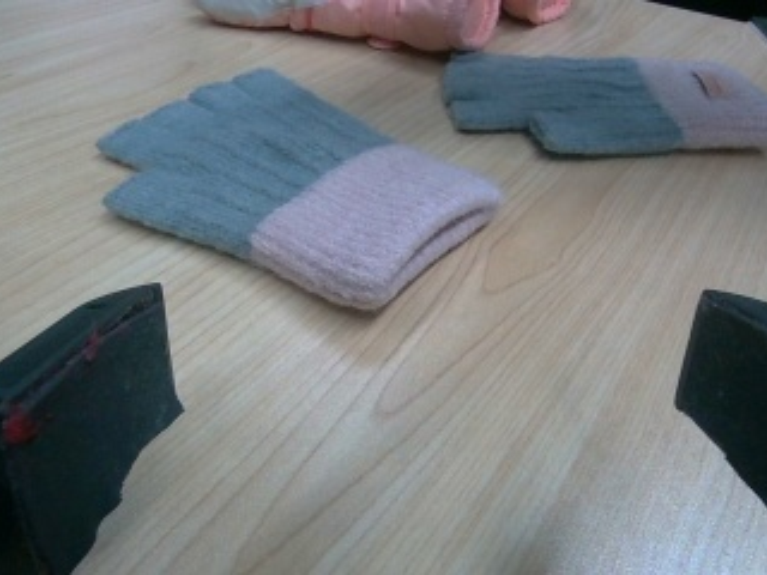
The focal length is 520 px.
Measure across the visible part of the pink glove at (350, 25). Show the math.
True span ≈ 16.6 cm
Edges: (233, 25), (494, 25)
Span in the image = 494 - 233 = 261 px
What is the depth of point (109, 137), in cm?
21.9
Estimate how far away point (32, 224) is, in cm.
19.1
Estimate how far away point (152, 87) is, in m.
0.274
